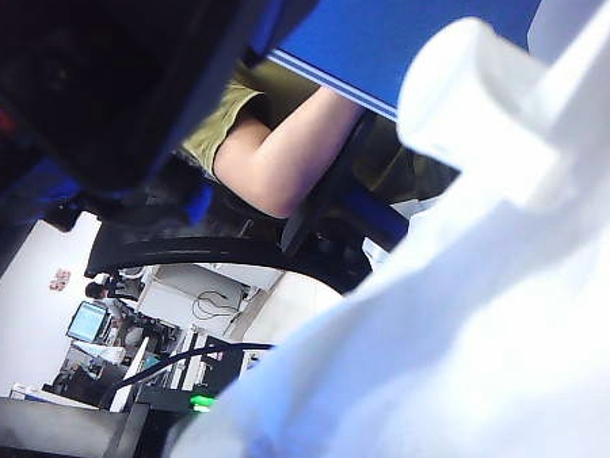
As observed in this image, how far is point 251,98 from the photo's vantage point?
78.7 centimetres

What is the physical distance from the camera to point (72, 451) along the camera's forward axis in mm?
356

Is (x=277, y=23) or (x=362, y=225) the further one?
(x=362, y=225)

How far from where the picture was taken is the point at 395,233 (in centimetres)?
88.3

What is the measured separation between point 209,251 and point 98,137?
3.176ft

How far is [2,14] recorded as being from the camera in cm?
9.9

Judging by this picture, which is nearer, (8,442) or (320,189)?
(8,442)

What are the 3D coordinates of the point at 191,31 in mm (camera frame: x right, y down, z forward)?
(-17, -29, 90)

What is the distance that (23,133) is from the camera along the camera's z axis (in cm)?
10.2

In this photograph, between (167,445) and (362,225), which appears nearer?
(167,445)

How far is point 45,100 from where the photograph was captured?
101mm

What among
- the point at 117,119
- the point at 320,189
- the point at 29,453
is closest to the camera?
the point at 117,119

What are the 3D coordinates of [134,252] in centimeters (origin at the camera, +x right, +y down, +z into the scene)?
(-29.6, 4.1, 106.8)

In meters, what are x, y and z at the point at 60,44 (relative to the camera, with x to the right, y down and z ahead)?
(-0.040, -0.031, 0.102)

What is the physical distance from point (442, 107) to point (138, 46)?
1.97 inches

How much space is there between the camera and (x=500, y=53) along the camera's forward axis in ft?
0.286

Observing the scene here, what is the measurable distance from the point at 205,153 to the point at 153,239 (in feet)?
1.089

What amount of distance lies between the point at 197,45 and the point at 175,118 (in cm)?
1.4

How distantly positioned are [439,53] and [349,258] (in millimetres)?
994

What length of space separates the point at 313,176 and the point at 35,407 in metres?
0.484

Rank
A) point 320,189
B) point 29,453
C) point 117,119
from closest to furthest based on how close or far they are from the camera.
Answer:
point 117,119, point 29,453, point 320,189

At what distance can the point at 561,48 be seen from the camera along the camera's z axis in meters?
0.332

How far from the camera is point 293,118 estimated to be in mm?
760
